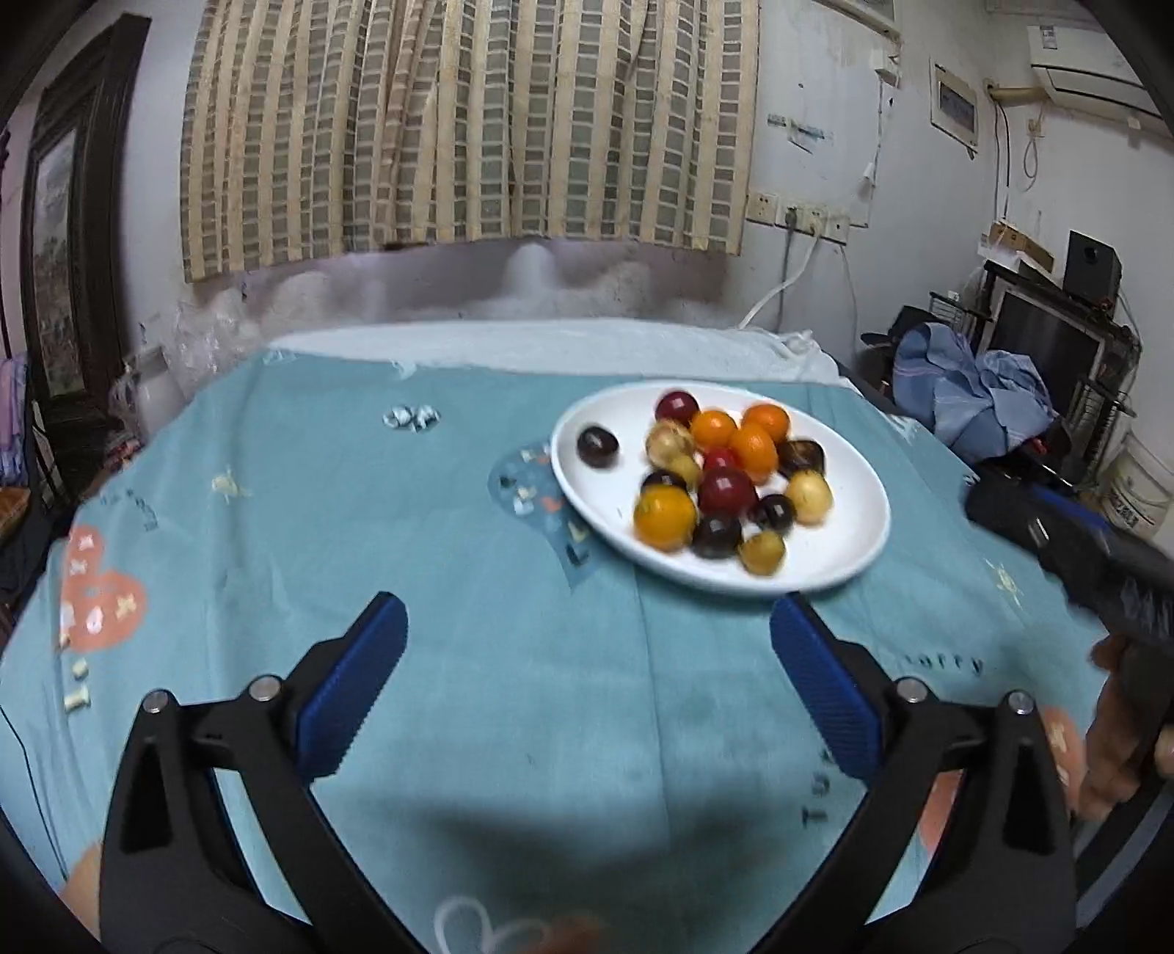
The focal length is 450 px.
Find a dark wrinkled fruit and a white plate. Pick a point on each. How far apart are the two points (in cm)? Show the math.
Dark wrinkled fruit: pixel (719, 531), depth ≈ 25.6 cm
White plate: pixel (829, 555), depth ≈ 26.9 cm
Difference across the image ≈ 8.8 cm
Depth difference = 26.9 - 25.6 = 1.3 cm
Distance = √(difference across the image² + depth difference²) = √(8.8² + 1.3²) = 8.9 cm
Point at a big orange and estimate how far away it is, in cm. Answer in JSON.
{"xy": [752, 445], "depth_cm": 31.9}
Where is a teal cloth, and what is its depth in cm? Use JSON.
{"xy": [601, 740], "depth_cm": 17.3}
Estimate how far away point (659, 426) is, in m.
0.340
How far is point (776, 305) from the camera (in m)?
1.110
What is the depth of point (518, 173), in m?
0.866
